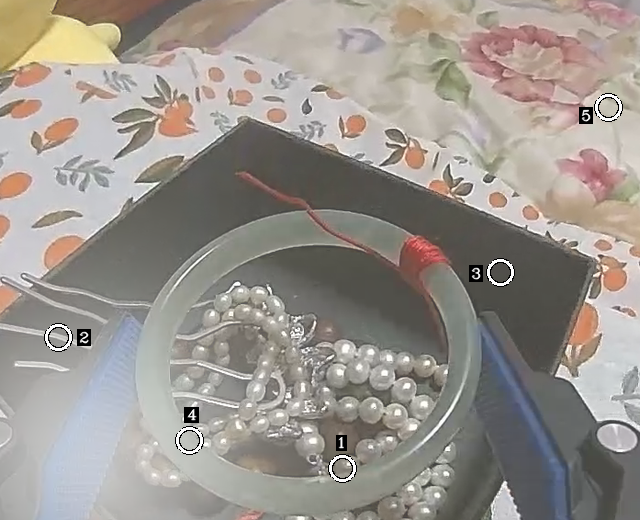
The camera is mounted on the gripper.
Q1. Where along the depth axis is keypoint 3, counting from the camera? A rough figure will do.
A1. about 16 cm

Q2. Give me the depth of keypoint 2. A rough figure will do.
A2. about 16 cm

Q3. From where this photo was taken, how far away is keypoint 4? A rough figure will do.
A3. about 10 cm

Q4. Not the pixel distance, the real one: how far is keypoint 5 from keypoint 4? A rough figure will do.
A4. about 87 cm

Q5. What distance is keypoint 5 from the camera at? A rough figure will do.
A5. about 78 cm

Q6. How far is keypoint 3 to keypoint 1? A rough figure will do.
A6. about 7 cm

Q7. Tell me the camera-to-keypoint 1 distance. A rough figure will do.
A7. about 16 cm

